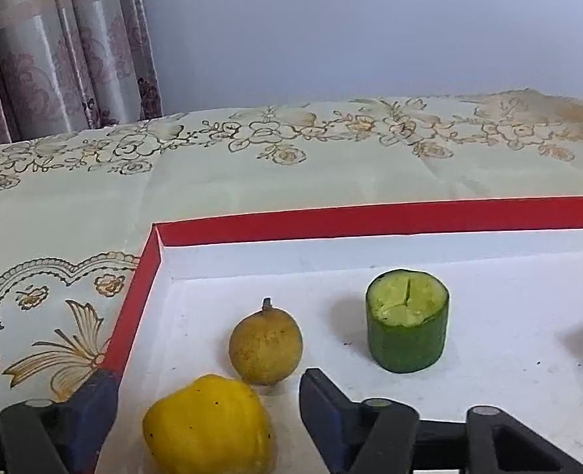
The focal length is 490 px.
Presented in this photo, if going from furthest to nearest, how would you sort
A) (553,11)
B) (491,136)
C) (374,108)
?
(553,11) → (374,108) → (491,136)

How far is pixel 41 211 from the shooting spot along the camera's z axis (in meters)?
0.334

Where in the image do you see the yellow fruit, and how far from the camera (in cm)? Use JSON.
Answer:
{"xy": [209, 437], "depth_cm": 15.2}

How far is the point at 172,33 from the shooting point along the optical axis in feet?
3.643

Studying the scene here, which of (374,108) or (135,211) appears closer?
(135,211)

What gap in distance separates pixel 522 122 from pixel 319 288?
1.054ft

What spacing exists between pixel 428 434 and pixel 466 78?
3.391 ft

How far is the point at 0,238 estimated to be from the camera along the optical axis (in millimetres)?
308

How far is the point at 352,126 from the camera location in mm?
432

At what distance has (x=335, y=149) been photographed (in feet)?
1.272

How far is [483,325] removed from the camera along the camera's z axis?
0.722 ft

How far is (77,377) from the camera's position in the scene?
207 millimetres

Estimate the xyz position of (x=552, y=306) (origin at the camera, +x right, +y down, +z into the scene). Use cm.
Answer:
(13.6, 3.3, 22.8)

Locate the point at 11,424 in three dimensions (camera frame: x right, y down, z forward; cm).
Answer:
(-5.2, 3.6, 7.7)

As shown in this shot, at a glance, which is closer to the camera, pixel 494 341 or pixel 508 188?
pixel 494 341

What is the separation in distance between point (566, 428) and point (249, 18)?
106.3cm

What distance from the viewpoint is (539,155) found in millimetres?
380

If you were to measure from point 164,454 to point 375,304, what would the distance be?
97 mm
